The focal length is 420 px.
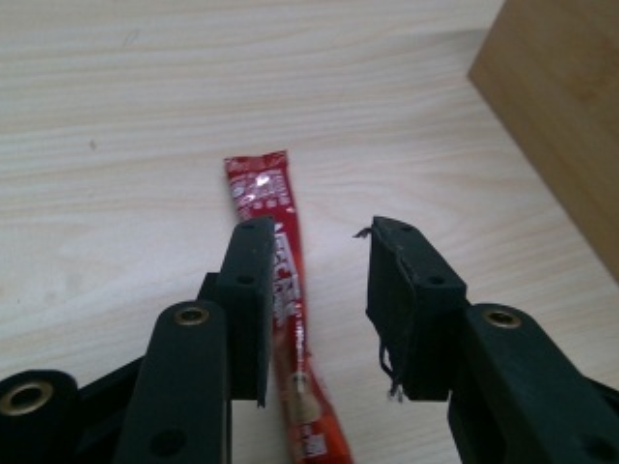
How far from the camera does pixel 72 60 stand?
21.1 centimetres

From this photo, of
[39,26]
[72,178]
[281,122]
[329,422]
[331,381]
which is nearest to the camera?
[329,422]

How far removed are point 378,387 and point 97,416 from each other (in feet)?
0.320

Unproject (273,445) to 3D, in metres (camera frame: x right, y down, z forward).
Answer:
(-0.011, 0.065, 0.127)

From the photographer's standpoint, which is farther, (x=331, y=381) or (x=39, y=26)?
(x=39, y=26)

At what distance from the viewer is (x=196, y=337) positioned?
0.215 ft

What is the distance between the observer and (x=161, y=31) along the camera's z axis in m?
0.232

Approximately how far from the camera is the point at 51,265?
0.150 meters

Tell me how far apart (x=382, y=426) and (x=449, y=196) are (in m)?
0.102

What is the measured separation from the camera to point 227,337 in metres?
0.070

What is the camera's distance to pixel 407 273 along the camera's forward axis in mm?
78

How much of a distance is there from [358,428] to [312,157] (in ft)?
0.372

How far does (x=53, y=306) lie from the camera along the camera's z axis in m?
0.141

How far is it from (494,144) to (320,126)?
8.6 centimetres

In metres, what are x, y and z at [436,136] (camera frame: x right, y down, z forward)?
(0.061, -0.047, 0.208)

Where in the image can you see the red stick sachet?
(279, 281)

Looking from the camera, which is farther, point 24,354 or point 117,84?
point 117,84

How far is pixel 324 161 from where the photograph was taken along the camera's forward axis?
19.1 centimetres
